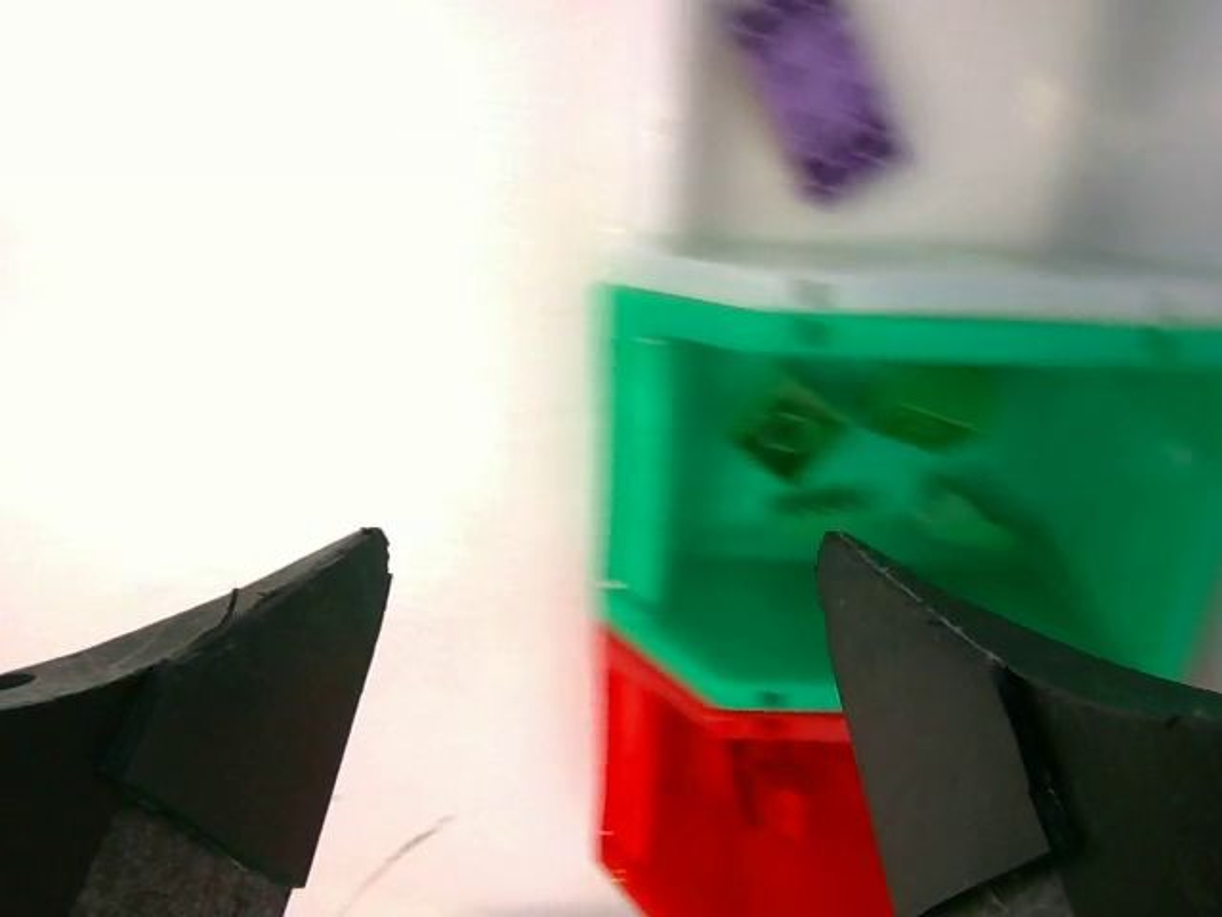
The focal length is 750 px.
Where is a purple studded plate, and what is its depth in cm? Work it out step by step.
Position in the image: (812, 71)
Edge pixels: (771, 110), (870, 65)
Size in pixels = sqrt((870 - 771)**2 + (110 - 65)**2) = 109 px
True size ~ 3.1 cm
Depth = focal length * true size / size in pixels = 750 * 3.1 / 109 = 21.3 cm
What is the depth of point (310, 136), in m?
0.25
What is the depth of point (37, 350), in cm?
27.6
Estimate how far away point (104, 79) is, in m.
0.24
